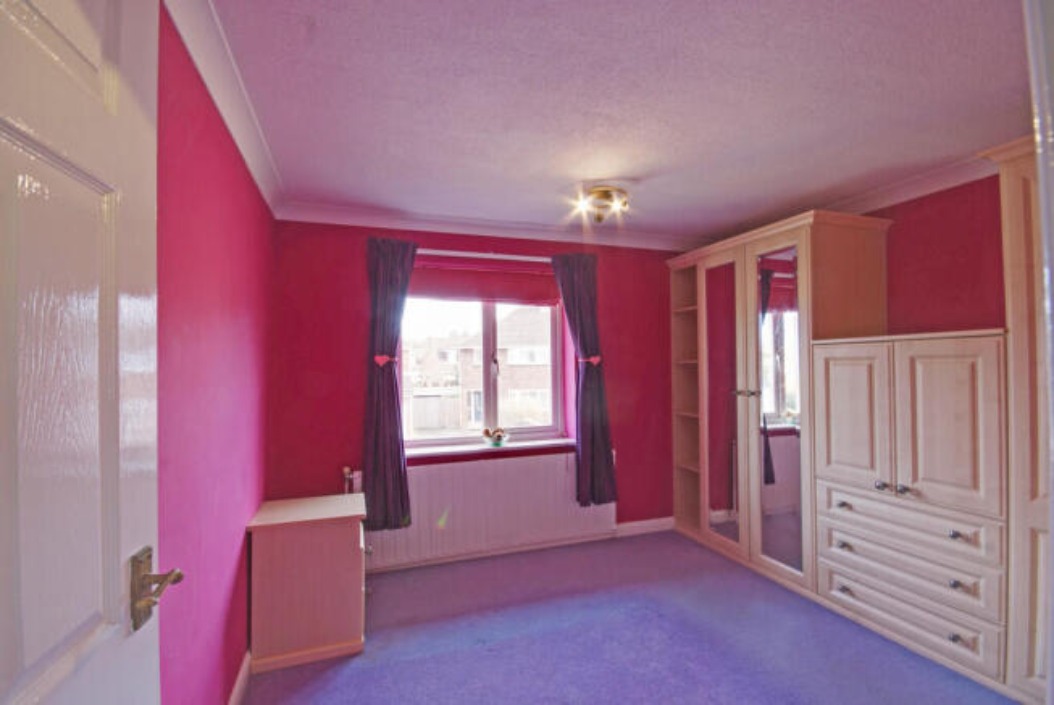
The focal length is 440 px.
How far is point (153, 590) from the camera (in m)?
0.68
